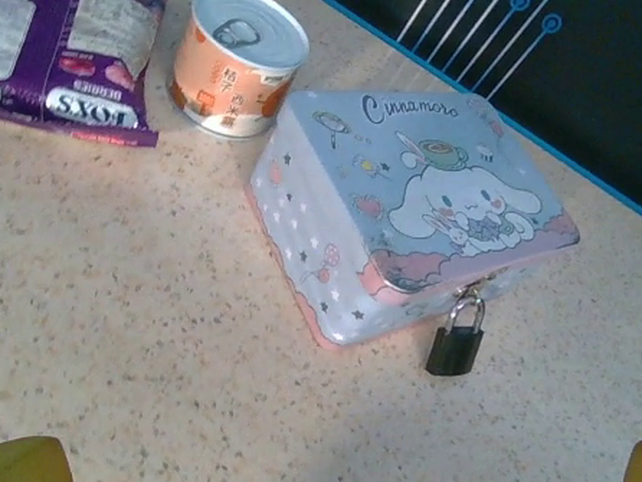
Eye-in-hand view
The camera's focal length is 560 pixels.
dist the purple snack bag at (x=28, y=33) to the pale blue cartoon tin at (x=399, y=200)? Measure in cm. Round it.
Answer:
About 22 cm.
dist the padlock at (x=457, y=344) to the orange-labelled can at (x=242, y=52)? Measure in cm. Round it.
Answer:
About 21 cm.
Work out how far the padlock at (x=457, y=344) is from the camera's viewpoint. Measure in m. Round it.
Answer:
About 0.33 m.
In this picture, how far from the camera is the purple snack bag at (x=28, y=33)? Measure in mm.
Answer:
About 301 mm.
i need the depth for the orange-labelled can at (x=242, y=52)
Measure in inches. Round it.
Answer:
About 13 in.
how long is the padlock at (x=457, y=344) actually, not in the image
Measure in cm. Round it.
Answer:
About 5 cm.
